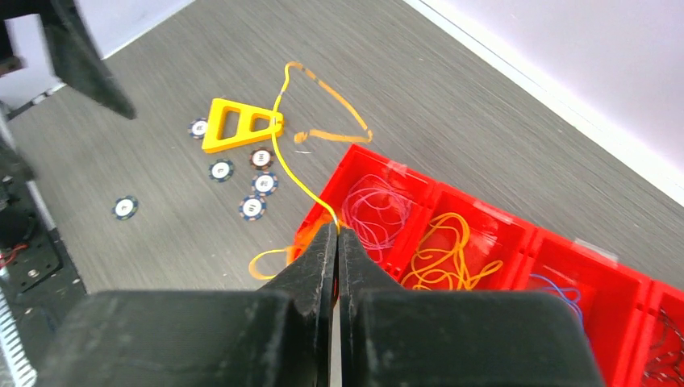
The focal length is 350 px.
Measured from the camera, the spot at pixel (x=40, y=192) is 57.4 centimetres away.
The spot at pixel (x=493, y=210) lies at roughly 40.1 centimetres from the camera.
From the viewpoint of this photo, the spot at pixel (x=38, y=44) is 64.6 centimetres away.
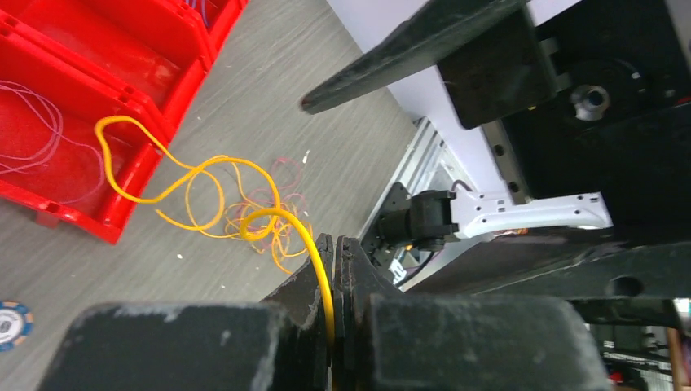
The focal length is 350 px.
Measured from the camera, the spot at pixel (x=637, y=274) is 11.3 centimetres away.
The spot at pixel (x=257, y=56) lies at roughly 52.4 centimetres from the camera.
From the viewpoint of this photo, the spot at pixel (x=136, y=168) is 34.6 centimetres away.
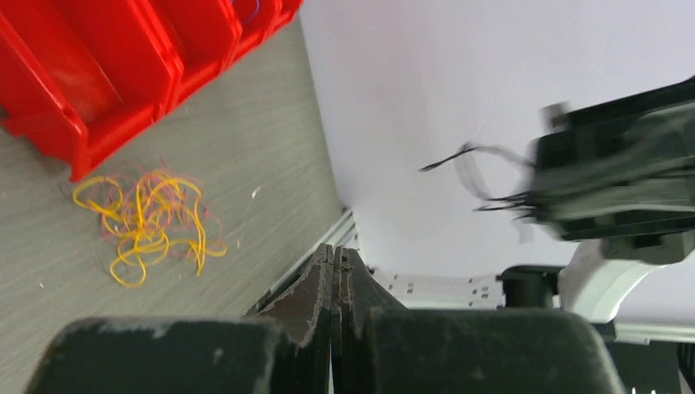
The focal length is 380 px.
Measured from the camera, the spot at pixel (x=8, y=125) is 29.5 centimetres away.
The spot at pixel (x=73, y=288) lies at roughly 33.7 centimetres from the camera.
From the viewpoint of this photo, the spot at pixel (x=458, y=286) is 55.7 centimetres away.
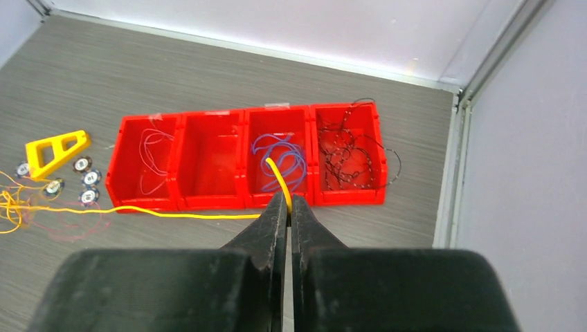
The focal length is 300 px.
Measured from the camera, the spot at pixel (x=460, y=65) is 61.6 centimetres away.
The spot at pixel (x=226, y=68) lies at roughly 71.6 centimetres from the camera.
From the viewpoint of this photo, the spot at pixel (x=259, y=120) is 57.1 centimetres away.
